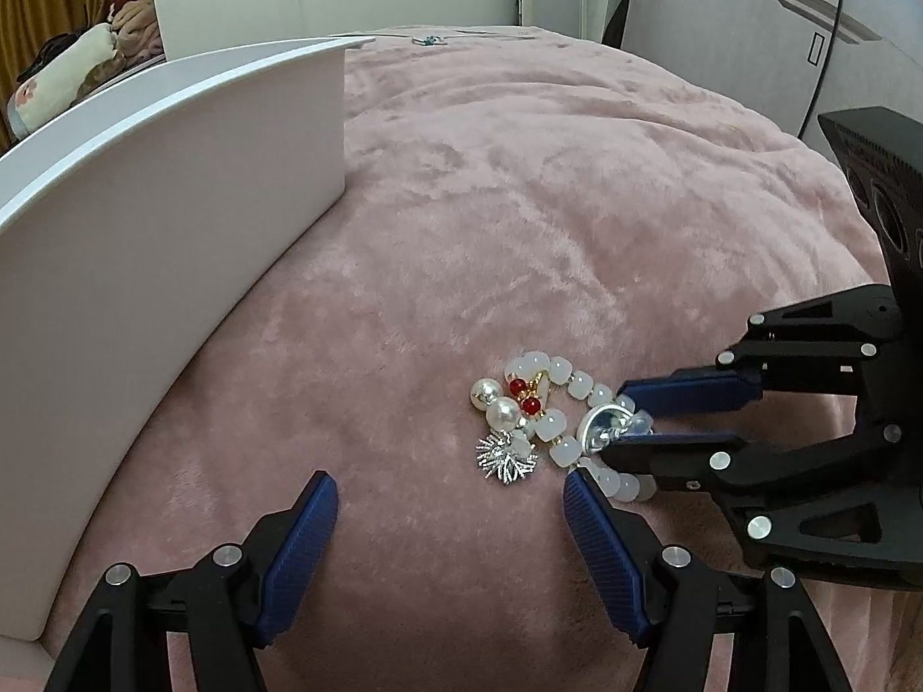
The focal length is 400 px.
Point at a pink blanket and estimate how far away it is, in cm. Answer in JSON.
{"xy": [549, 192], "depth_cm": 21.4}
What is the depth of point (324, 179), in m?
0.188
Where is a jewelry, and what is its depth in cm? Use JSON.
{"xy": [520, 414], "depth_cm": 13.7}
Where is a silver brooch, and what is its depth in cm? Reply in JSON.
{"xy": [498, 461], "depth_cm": 12.9}
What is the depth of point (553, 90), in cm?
32.3
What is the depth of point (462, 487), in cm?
12.3
